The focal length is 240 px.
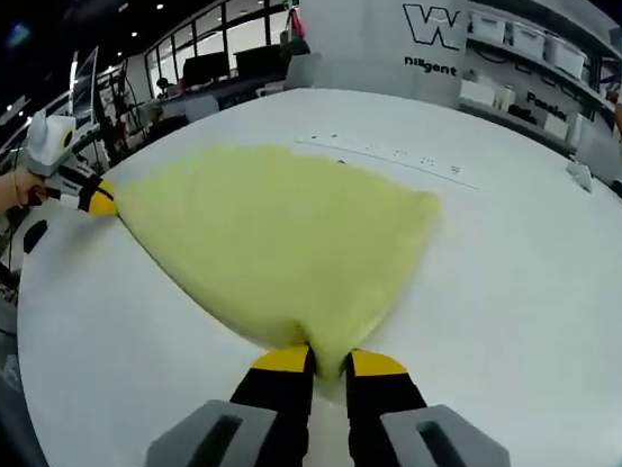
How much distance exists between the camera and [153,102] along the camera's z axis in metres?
3.377

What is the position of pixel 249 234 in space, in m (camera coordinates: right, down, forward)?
(-0.050, 0.001, 0.188)

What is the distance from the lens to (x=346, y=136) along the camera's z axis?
14.96 inches

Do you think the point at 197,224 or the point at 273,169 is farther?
the point at 273,169

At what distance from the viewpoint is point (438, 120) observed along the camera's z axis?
1.623 ft

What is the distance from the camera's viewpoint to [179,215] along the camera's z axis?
0.220 meters

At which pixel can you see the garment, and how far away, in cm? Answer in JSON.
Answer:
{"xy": [278, 234], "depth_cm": 18.6}

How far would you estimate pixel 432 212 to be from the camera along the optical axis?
0.201 meters

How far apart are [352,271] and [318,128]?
350 millimetres

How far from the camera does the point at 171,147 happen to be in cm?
44.9

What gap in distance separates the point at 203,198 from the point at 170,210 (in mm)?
41

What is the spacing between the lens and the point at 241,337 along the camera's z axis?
13.2 centimetres

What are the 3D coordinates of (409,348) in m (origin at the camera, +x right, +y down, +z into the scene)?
(0.058, 0.068, 0.119)

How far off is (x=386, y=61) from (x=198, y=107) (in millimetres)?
1892

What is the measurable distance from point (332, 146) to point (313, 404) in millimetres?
330

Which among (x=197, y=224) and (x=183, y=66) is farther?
(x=183, y=66)

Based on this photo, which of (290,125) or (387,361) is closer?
(387,361)

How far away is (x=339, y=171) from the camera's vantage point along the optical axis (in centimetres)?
26.4
